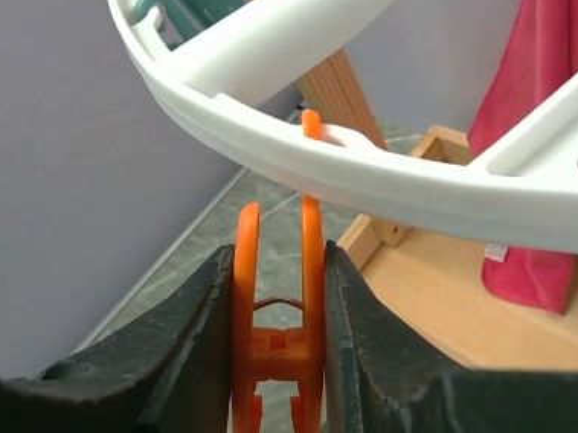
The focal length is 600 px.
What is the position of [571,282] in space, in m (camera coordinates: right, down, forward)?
(0.266, 0.062, 0.560)

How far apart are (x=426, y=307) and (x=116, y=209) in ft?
1.331

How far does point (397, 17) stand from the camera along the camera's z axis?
2.017ft

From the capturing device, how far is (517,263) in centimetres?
56.5

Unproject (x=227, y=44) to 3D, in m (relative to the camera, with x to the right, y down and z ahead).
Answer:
(-0.015, -0.043, 0.150)

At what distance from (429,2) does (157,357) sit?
0.553m

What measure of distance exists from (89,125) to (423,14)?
0.396 m

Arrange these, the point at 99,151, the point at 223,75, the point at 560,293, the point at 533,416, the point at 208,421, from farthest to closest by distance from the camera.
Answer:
the point at 99,151, the point at 560,293, the point at 223,75, the point at 208,421, the point at 533,416

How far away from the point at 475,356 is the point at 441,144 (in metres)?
0.237

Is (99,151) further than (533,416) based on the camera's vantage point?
Yes

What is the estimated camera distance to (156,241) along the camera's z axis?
2.727 ft

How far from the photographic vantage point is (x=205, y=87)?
14.7 centimetres

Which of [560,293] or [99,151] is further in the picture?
[99,151]

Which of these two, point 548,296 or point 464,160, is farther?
point 464,160

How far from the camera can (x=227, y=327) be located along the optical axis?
12.3 cm

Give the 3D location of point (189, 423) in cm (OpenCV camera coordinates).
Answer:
(-1.4, 2.9, 8.7)

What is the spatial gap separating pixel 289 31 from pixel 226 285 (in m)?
0.069

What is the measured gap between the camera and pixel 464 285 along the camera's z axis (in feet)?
1.972

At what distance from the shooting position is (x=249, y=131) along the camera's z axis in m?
0.133

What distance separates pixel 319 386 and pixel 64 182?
2.106ft

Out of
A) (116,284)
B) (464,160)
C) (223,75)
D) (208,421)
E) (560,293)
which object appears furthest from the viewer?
(116,284)

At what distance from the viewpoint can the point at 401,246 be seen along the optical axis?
2.150 ft

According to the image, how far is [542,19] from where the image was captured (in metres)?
0.375
